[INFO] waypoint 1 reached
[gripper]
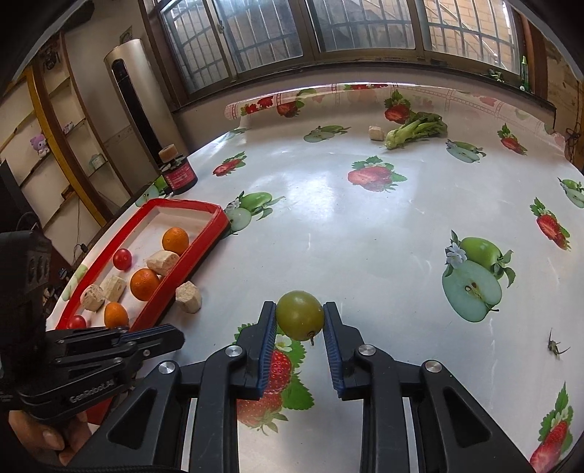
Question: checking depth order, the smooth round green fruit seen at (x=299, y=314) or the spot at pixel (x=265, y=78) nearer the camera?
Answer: The smooth round green fruit seen at (x=299, y=314).

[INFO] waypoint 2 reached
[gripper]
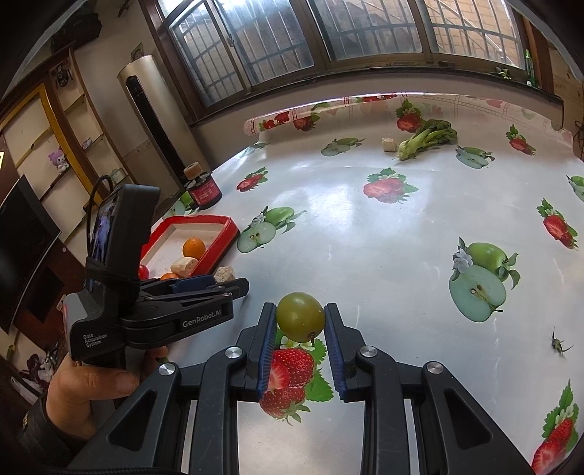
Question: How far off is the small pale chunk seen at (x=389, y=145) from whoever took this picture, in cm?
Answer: About 33.9 centimeters.

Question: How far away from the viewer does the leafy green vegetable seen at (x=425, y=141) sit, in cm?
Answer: About 30.9 centimeters.

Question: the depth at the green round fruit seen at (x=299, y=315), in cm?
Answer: About 10.5 centimeters.

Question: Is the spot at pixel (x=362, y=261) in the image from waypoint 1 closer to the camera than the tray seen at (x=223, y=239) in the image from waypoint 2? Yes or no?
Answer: Yes.

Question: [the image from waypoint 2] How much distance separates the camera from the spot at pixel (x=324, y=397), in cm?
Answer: About 13.9 centimeters.

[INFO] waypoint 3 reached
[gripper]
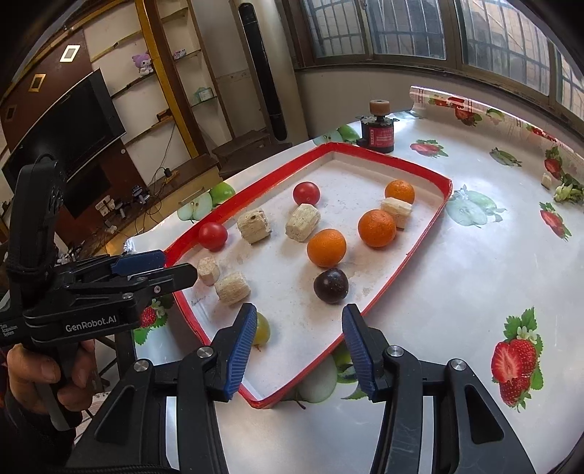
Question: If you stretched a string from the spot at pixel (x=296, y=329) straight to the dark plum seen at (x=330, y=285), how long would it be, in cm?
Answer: About 4.4 centimeters.

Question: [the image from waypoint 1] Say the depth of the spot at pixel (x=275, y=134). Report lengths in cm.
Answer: About 45.3 centimeters.

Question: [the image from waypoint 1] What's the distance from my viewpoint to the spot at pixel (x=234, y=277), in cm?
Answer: About 20.4 centimeters.

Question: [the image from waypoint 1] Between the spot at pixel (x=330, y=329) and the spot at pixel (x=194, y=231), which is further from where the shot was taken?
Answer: The spot at pixel (x=194, y=231).

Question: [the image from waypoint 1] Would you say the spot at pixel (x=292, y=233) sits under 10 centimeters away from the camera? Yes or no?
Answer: No.

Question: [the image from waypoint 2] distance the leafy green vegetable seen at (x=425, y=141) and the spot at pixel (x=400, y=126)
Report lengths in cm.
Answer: About 11.9 centimeters.

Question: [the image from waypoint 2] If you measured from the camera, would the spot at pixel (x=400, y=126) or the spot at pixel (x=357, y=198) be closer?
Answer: The spot at pixel (x=357, y=198).

